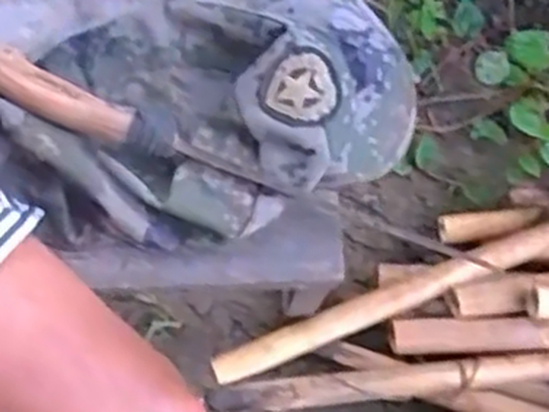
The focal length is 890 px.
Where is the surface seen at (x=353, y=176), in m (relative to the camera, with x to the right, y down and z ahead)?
(0.050, -0.019, 0.573)

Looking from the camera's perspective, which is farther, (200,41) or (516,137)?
(516,137)

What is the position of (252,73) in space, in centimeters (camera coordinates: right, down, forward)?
(-1.3, -8.0, 54.1)

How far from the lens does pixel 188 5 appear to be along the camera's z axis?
56.0 cm

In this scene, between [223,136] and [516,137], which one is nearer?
[223,136]

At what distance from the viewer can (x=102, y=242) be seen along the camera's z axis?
556 mm

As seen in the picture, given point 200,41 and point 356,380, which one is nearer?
point 200,41

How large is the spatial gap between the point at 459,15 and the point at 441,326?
0.364m

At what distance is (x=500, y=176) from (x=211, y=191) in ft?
1.712

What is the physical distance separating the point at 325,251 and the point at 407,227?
429 millimetres

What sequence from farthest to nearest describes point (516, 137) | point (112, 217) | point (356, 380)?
1. point (516, 137)
2. point (356, 380)
3. point (112, 217)

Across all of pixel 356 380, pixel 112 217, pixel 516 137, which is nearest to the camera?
pixel 112 217

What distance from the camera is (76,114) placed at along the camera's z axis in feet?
1.766

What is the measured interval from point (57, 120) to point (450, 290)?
47.4 cm

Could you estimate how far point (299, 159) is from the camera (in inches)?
21.61

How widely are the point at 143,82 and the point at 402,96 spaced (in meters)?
0.171

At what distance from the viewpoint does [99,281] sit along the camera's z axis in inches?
22.05

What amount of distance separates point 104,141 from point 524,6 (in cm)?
66.9

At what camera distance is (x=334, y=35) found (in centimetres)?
56.7

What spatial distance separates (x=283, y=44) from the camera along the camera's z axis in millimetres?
540

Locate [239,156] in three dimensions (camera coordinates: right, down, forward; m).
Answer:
(-0.022, -0.031, 0.555)

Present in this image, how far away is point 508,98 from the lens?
3.373ft

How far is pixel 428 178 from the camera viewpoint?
0.988 meters
